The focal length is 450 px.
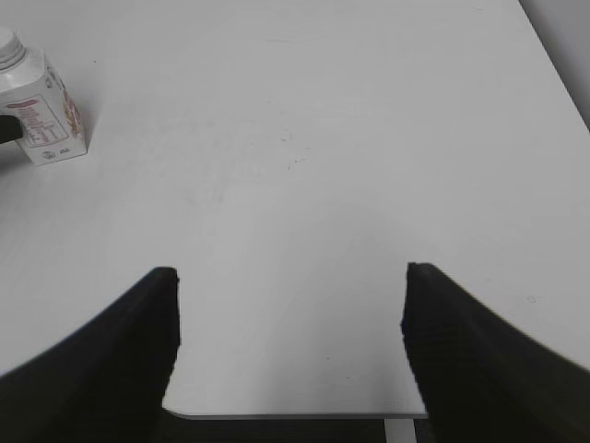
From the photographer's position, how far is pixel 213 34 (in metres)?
0.581

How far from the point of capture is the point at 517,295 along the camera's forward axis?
36.5cm

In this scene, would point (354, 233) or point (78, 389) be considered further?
point (354, 233)

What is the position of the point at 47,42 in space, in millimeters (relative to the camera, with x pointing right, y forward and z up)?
(-314, 573, 203)

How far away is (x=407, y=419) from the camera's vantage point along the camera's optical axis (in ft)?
1.060

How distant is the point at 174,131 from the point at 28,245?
0.174m

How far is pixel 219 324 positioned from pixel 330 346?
0.087 metres

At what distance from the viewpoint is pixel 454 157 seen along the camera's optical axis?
45.3 centimetres

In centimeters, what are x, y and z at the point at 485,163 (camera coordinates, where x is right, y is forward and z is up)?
(18.5, 44.8, 4.0)

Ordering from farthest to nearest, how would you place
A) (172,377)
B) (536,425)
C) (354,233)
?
(354,233), (172,377), (536,425)

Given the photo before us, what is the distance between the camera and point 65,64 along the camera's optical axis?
21.55 inches

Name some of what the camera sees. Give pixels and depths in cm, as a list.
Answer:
- bottle (37,111): 39.2 cm

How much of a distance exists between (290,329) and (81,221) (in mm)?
217

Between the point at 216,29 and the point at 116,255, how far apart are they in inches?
13.22

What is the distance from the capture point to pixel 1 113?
1.248ft

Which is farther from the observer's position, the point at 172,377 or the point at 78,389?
the point at 172,377

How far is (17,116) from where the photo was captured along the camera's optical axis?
1.274 feet

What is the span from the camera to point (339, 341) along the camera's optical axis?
0.345 m
